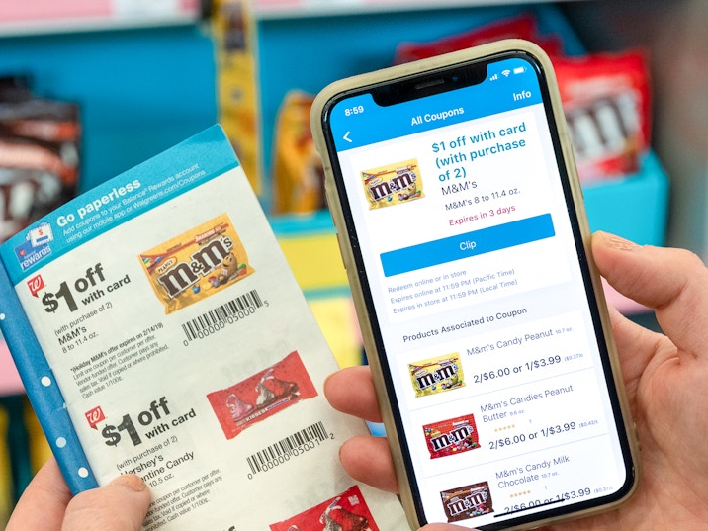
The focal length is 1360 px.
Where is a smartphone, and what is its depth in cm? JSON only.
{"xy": [478, 290], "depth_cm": 40.5}
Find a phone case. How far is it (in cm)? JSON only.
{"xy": [354, 273], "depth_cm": 40.4}
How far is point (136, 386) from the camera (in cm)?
39.2
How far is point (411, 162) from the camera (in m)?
0.40
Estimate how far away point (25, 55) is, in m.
0.60
